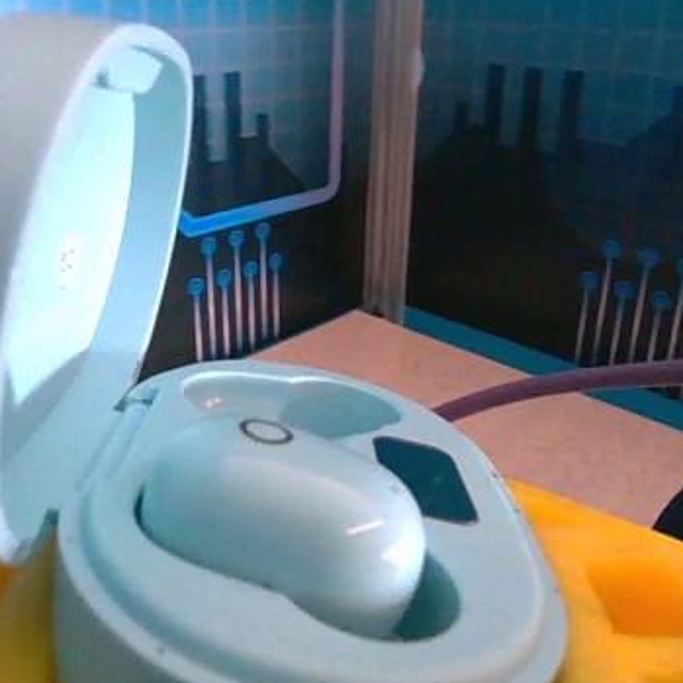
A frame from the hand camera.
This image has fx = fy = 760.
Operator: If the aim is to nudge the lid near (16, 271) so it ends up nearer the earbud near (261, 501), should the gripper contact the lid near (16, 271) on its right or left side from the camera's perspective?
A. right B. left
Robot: B
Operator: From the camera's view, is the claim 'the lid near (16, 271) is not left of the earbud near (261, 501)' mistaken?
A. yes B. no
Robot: A
